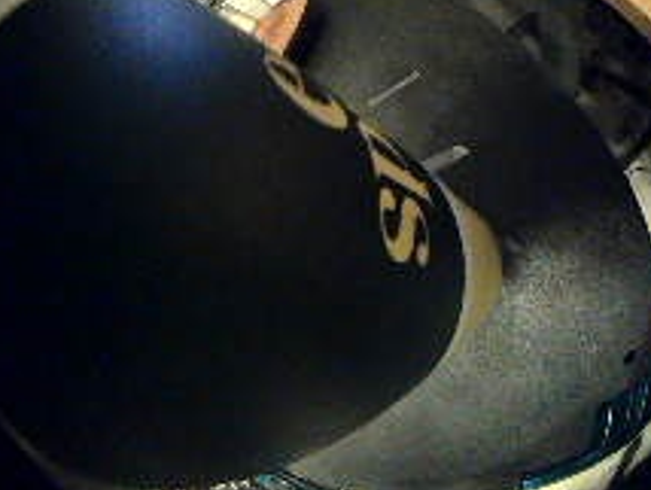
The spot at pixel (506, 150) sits 10 cm from the camera.
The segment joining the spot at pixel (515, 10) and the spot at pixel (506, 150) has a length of 95 cm.
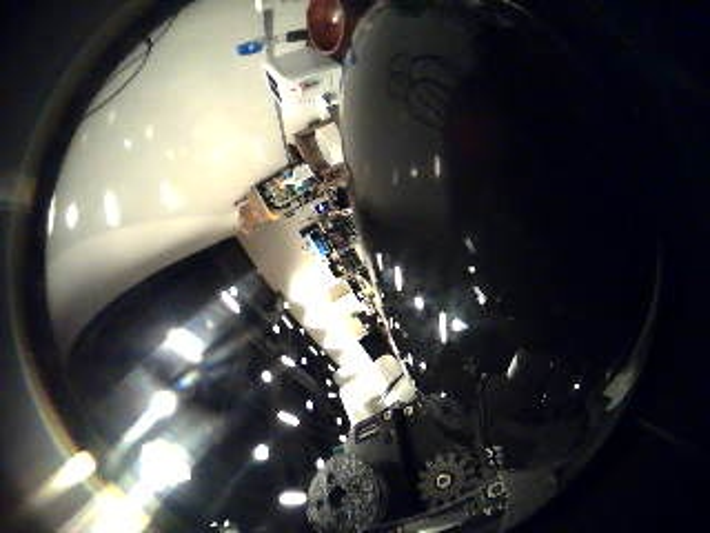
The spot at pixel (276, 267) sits 534 cm from the camera.
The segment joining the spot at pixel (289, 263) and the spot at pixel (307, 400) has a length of 426 cm.
